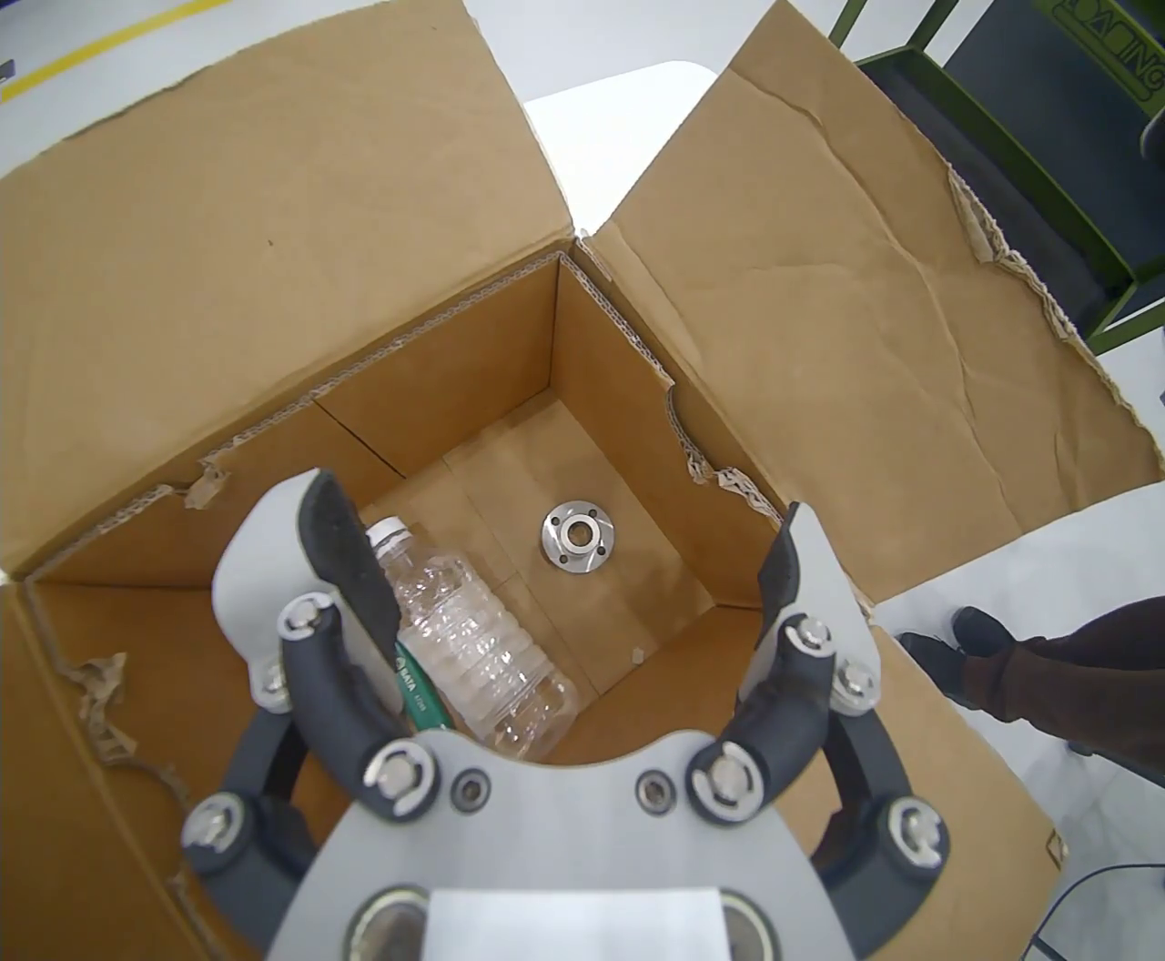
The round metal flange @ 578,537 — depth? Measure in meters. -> 0.342 m
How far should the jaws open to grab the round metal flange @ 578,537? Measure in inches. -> 2.2 in
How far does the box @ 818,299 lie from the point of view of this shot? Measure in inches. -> 7.2 in
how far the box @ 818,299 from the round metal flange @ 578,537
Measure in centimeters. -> 22.3 cm
